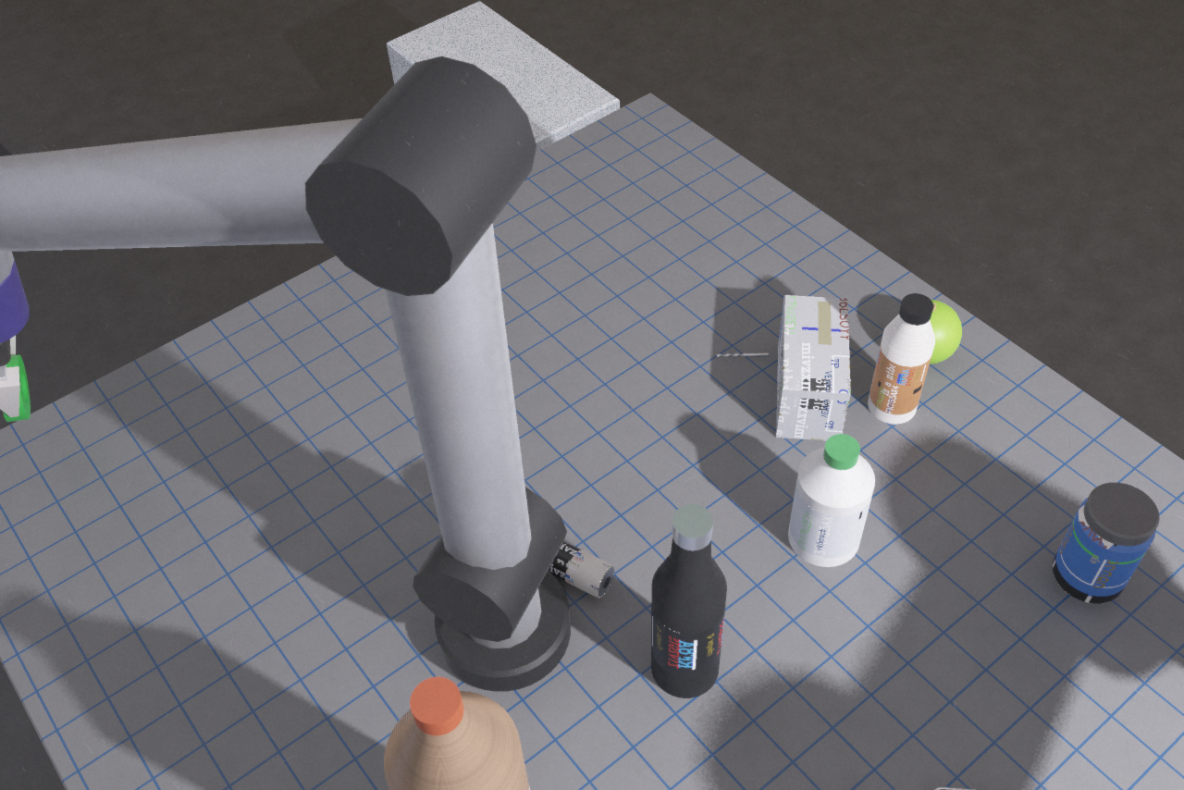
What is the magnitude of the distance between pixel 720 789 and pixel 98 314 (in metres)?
2.016

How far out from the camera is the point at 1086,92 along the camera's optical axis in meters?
2.895

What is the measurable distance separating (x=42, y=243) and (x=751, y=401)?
696 millimetres

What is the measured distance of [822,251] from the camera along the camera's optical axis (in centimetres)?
136.7

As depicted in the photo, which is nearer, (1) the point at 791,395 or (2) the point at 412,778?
(2) the point at 412,778

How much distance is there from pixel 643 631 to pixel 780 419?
264mm

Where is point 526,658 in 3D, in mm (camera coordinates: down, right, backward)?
(227, -56, -1002)

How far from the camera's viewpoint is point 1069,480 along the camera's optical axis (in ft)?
3.751

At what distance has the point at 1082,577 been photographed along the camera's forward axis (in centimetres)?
102.8

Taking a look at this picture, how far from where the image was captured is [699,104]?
2919 mm

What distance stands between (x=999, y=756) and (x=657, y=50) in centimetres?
244.5

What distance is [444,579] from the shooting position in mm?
910

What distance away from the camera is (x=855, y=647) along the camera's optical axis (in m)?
1.036

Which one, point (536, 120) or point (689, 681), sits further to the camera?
point (536, 120)

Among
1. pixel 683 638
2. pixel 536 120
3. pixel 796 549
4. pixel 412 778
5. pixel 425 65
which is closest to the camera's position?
pixel 425 65

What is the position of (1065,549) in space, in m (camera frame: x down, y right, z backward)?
(0.138, 0.424, -1.040)

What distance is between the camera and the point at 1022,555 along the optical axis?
1.090 meters
